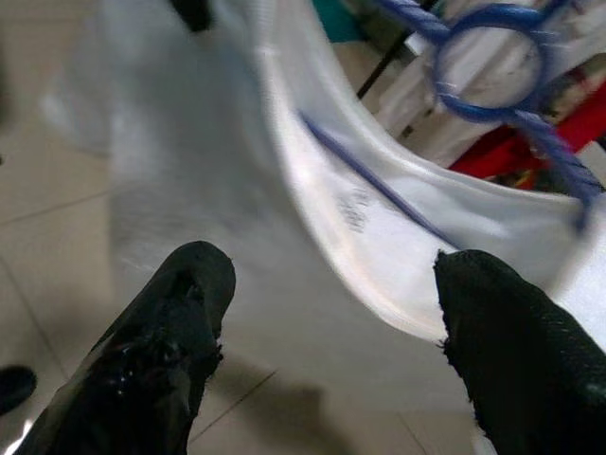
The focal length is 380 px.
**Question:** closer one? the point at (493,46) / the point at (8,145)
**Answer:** point at (493,46)

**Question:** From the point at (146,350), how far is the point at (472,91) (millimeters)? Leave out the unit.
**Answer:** 895

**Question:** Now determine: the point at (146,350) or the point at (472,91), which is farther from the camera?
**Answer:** point at (472,91)

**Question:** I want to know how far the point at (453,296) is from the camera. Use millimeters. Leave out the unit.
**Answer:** 93

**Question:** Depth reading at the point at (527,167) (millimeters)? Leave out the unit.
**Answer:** 806

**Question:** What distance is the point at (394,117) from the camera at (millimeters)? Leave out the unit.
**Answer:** 1014

